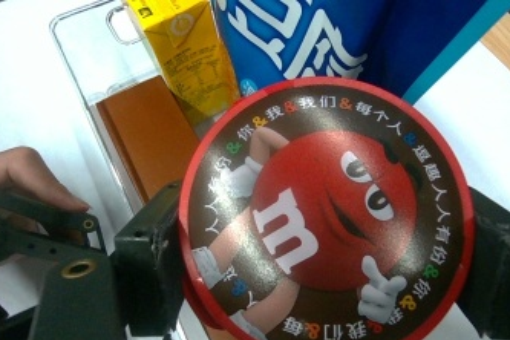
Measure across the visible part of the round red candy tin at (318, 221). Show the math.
Physical size: about 6.8 cm
Endpoints: (181, 221), (472, 221)
Apparent size = 472 - 181 = 291 px
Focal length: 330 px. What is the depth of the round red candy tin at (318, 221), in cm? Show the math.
Depth = focal length * physical size / apparent size = 330 * 6.8 / 291 = 7.7 cm
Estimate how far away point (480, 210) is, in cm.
8.1
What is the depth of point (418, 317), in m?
0.074
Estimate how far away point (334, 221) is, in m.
0.078
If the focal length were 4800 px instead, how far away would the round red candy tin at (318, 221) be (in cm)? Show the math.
Depth = focal length * physical size / apparent size = 4800 * 6.8 / 291 = 112.2 cm
